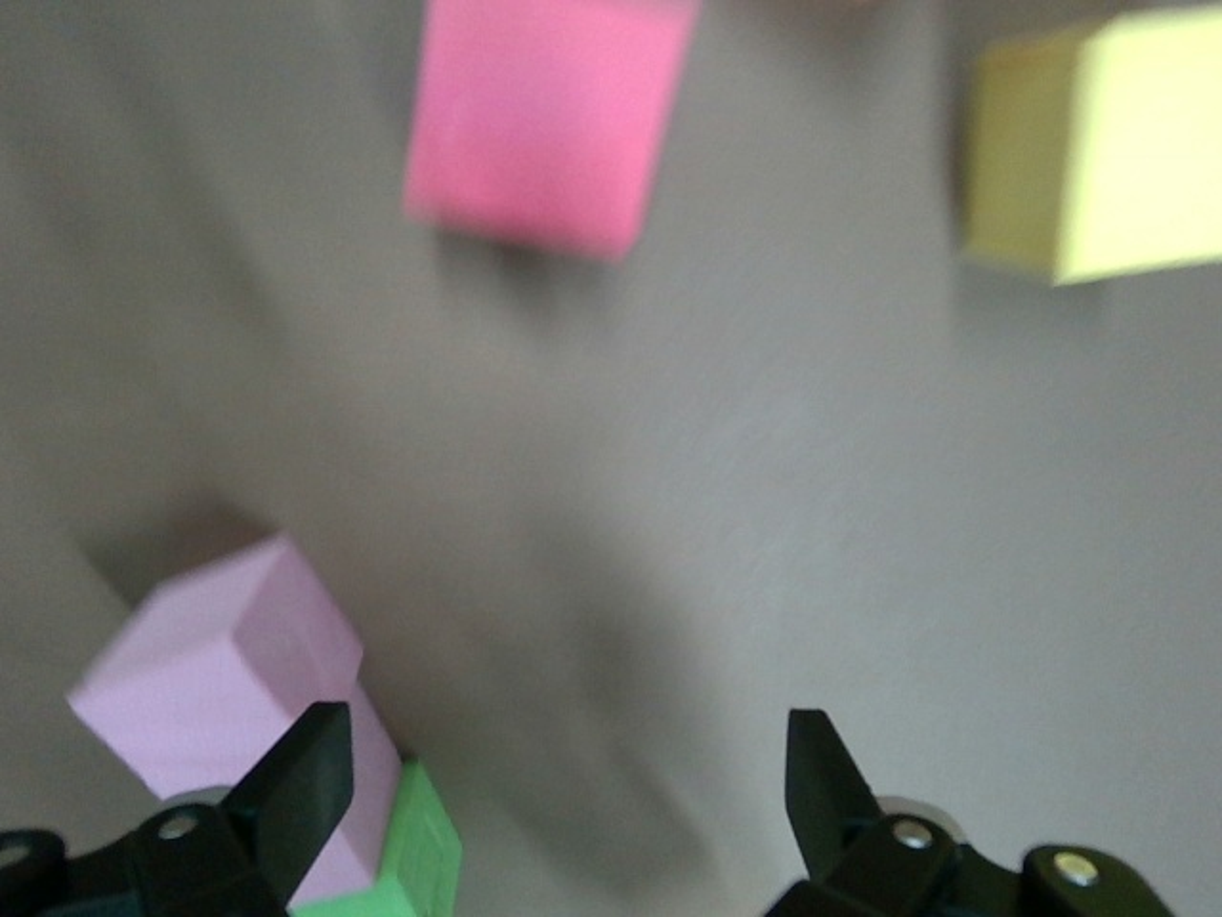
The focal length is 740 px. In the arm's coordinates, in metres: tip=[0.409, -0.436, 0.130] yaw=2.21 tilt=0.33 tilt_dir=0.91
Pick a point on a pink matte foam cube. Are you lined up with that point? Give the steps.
Pink matte foam cube: at (545, 96)
Going straight down, the gripper lands at: (557, 486)
Gap right in the image ≈ 0.002 m
Gap up in the image ≈ 0.134 m
Image right, in the arm's axes = (cos(yaw), sin(yaw)) = (cos(2.21), sin(2.21)) = (-0.597, 0.803)
Image up, in the arm's axes = (-sin(yaw), cos(yaw)) = (-0.803, -0.597)
Move = gap right * image right + gap up * image up = 0.002 * (-0.597, 0.803) + 0.134 * (-0.803, -0.597) = (-0.109, -0.078) m
Target = tip + move = (0.409, -0.436) + (-0.109, -0.078) = (0.300, -0.514) m
Length of the move = sqrt((-0.109)^2 + (-0.078)^2) = 0.134 m
Lined up (within 0.02 m)? 0.134 >= 0.02, so no
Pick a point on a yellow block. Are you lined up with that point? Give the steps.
Yellow block: at (1096, 115)
Going straight down, the gripper lands at: (557, 486)
Gap right in the image ≈ 0.149 m
Gap up in the image ≈ 0.128 m
Image right, in the arm's axes = (cos(yaw), sin(yaw)) = (cos(2.21), sin(2.21)) = (-0.597, 0.803)
Image up, in the arm's axes = (-sin(yaw), cos(yaw)) = (-0.803, -0.597)
Move = gap right * image right + gap up * image up = 0.149 * (-0.597, 0.803) + 0.128 * (-0.803, -0.597) = (-0.192, 0.043) m
Target = tip + move = (0.409, -0.436) + (-0.192, 0.043) = (0.217, -0.393) m
Length of the move = sqrt((-0.192)^2 + 0.043^2) = 0.197 m
Lined up (within 0.02 m)? 0.197 >= 0.02, so no
